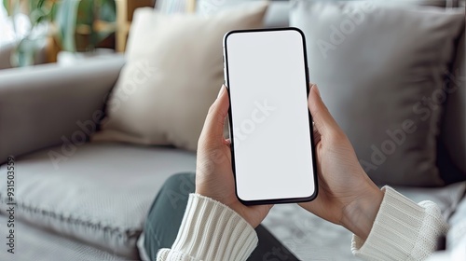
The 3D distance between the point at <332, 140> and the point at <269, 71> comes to 8.9 cm.
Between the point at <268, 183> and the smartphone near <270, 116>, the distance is 6.0 cm.
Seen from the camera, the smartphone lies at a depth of 78.2 cm.
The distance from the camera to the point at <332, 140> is 74.8 cm.
